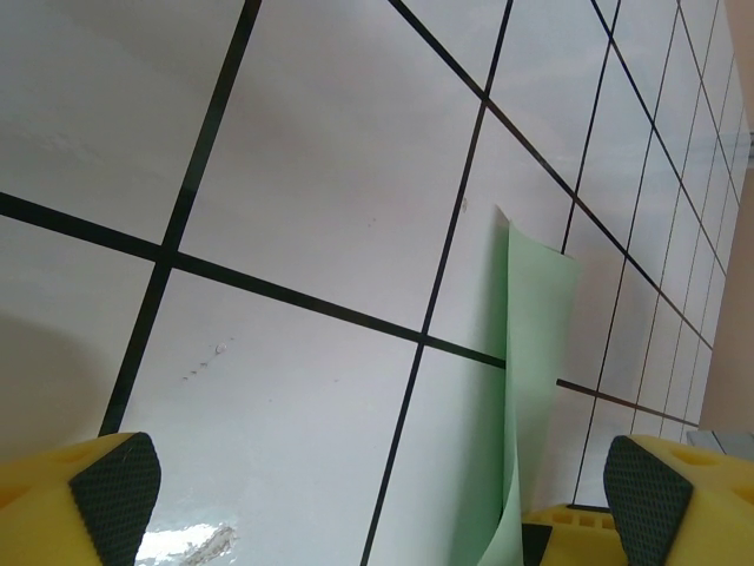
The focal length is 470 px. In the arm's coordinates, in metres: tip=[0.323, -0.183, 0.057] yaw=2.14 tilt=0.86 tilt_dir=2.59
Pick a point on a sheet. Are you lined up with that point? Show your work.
Sheet: pixel (536, 355)
Where the gripper would land if lowered straight down: (252, 395)
Error right in the picture ≈ 0.166 m
Error up in the picture ≈ -0.022 m, after correcting for the viewing angle (in raw pixels, the point is above the landing spot)
Picture right, in the arm's axes = (cos(yaw), sin(yaw)) = (cos(2.14), sin(2.14)) = (-0.539, 0.842)
Picture up, in the arm's axes = (-sin(yaw), cos(yaw)) = (-0.842, -0.539)
Move = error right × picture right + error up × picture up = 0.166 × (-0.539, 0.842) + (-0.022) × (-0.842, -0.539) = (-0.071, 0.152) m
Target = tip + move = (0.323, -0.183) + (-0.071, 0.152) = (0.252, -0.031) m
Length of the move = √((-0.071)² + 0.152²) = 0.168 m
Lined up (within 0.02 m)? 0.168 ≥ 0.02, so no
